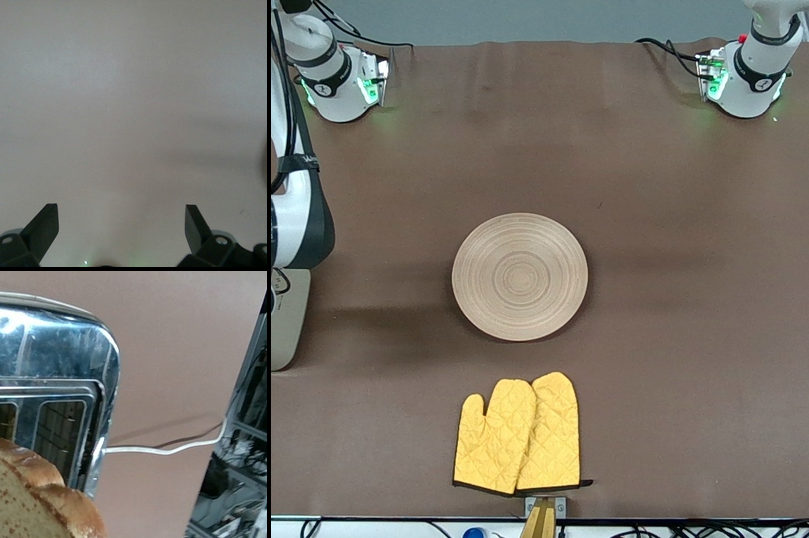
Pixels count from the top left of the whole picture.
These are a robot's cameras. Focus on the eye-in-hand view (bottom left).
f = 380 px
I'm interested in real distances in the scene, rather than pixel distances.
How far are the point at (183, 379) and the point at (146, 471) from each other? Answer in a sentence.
The point at (183, 379) and the point at (146, 471) are 17.1 cm apart.
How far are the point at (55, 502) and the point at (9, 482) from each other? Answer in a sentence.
The point at (55, 502) and the point at (9, 482) are 2.5 cm apart.
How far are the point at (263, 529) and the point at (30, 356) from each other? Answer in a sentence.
The point at (263, 529) and the point at (30, 356) are 141.5 cm apart.
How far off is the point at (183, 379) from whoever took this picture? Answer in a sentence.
Measured from the camera, the point at (183, 379) is 64.5 cm away.
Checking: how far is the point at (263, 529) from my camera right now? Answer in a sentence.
The point at (263, 529) lies at roughly 141.7 cm from the camera.
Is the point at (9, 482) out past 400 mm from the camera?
No.
